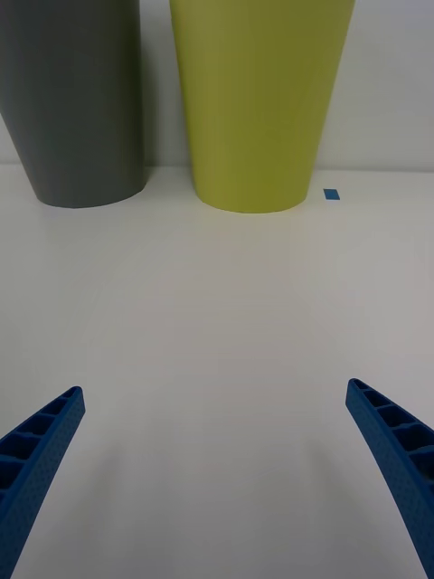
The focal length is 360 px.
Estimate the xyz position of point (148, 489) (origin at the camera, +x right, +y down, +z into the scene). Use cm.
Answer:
(-3.5, 10.3, 18.2)

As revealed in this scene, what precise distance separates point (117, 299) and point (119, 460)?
0.15 m

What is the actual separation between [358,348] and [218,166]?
26.8 centimetres

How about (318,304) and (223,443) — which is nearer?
(223,443)

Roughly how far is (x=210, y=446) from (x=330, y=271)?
20.9 cm

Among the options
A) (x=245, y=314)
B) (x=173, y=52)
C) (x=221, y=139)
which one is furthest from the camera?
(x=173, y=52)

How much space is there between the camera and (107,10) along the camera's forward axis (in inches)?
13.63

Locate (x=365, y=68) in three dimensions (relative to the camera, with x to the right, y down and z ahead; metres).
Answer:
(0.208, -0.308, 0.487)

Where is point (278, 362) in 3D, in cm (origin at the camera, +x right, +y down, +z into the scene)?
(4.5, 5.1, 25.1)

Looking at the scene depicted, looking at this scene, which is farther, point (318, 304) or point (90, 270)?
point (90, 270)

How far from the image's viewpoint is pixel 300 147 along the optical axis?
1.314ft

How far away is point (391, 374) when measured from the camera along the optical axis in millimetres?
241

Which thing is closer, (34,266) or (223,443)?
(223,443)

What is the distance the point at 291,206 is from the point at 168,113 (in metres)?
0.25

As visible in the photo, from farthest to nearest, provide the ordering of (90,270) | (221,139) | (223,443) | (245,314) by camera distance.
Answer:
(221,139) > (90,270) > (245,314) > (223,443)

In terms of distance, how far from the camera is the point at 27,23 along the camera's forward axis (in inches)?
12.53

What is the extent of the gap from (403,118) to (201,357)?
499 millimetres

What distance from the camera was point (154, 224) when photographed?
0.42 m

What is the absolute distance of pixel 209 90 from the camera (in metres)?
0.37

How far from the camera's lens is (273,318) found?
287 mm

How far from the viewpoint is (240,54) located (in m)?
0.33

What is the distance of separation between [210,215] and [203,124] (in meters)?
0.10

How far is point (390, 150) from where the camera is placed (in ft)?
1.81
